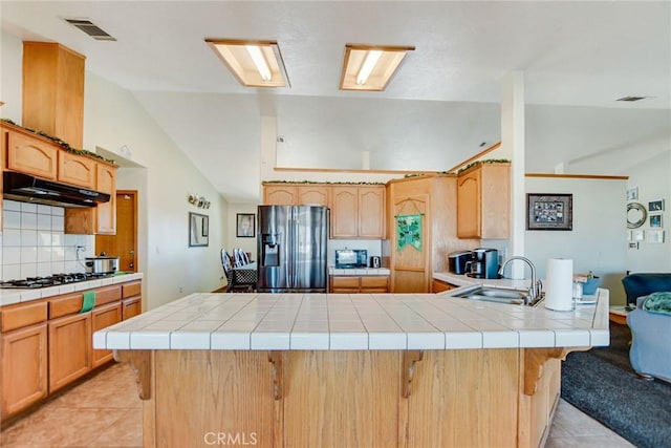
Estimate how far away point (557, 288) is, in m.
1.613
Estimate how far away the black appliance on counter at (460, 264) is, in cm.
353.5
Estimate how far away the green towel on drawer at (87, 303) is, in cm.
272.9
